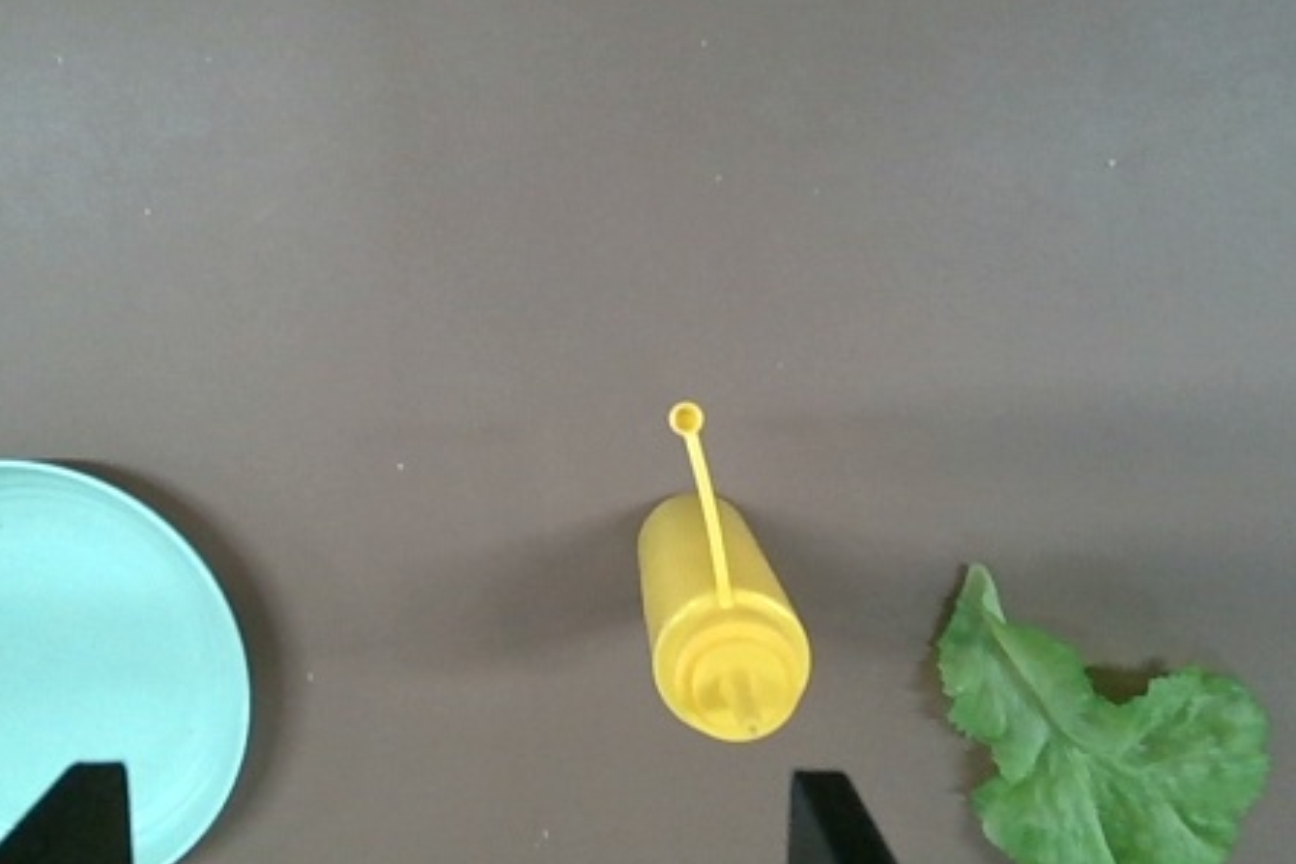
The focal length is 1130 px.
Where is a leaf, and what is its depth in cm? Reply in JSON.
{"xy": [1120, 801], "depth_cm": 47.3}
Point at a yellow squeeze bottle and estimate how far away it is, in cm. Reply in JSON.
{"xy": [732, 659], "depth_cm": 32.8}
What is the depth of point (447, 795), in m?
0.495
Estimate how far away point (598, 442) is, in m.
0.473
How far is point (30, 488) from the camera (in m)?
0.471
